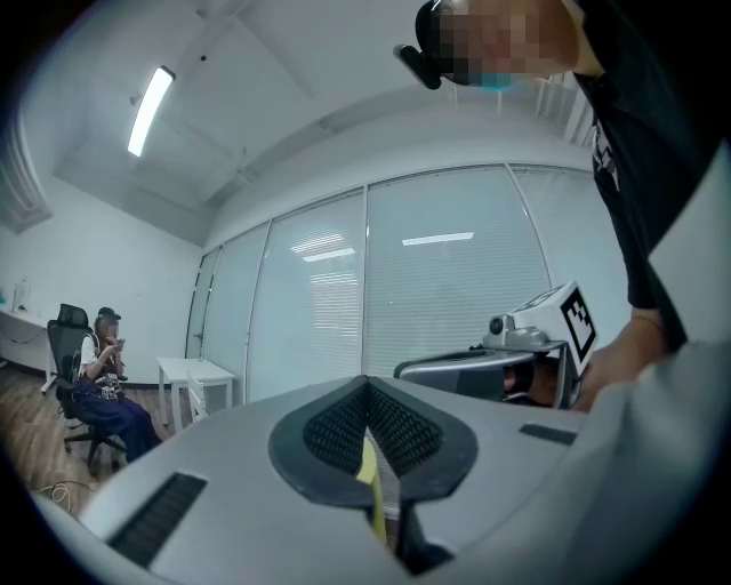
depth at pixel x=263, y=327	1364 mm.
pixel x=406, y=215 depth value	1115 mm.
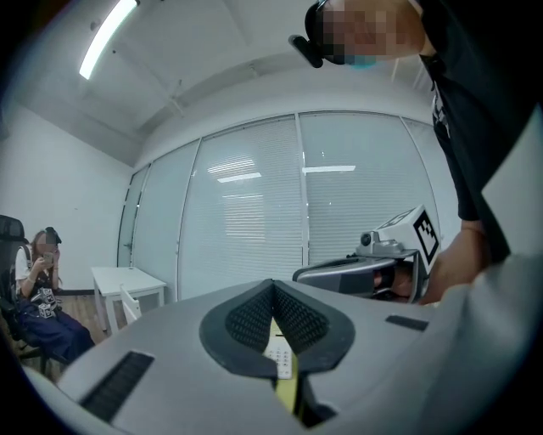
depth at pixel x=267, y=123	1109 mm.
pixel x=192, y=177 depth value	1189 mm.
